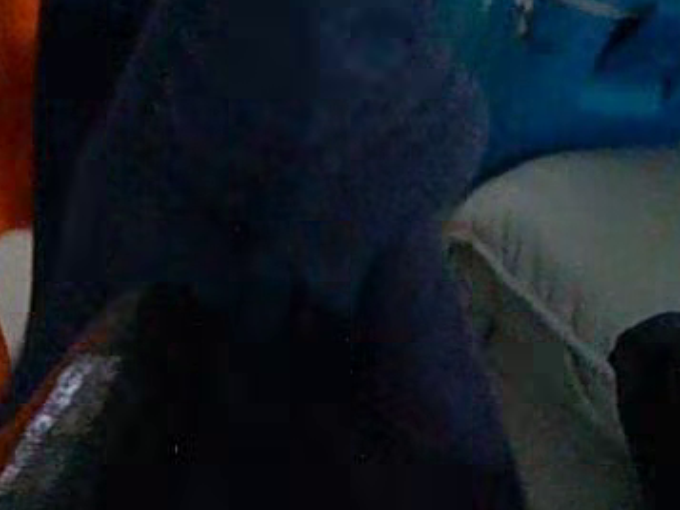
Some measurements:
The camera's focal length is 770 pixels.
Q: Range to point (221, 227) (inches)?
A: 4.0 inches from the camera.
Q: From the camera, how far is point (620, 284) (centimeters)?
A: Looks like 39.0 centimeters.
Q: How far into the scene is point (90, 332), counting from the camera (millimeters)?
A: Roughly 82 millimeters from the viewpoint.
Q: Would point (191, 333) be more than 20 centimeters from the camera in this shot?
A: no
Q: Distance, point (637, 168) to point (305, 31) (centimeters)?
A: The distance is about 38.1 centimeters.
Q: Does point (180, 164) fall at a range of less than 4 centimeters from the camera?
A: no
